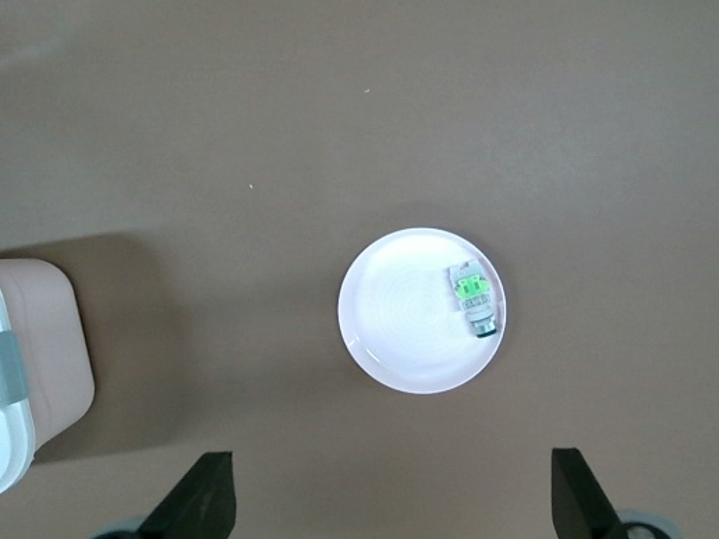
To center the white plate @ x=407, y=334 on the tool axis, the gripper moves 0.8 cm to the left and 7.1 cm down.
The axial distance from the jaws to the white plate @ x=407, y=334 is 43.7 cm.
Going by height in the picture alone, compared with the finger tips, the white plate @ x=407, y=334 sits higher.
